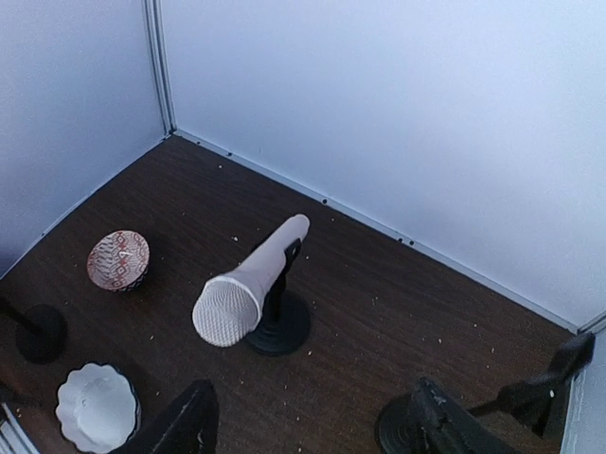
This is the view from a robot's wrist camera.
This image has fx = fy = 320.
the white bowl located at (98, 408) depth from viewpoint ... 349mm
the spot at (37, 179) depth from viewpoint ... 519mm
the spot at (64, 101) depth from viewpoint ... 507mm
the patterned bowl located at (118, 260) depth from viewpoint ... 512mm
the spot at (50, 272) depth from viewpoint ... 486mm
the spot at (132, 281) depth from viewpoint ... 457mm
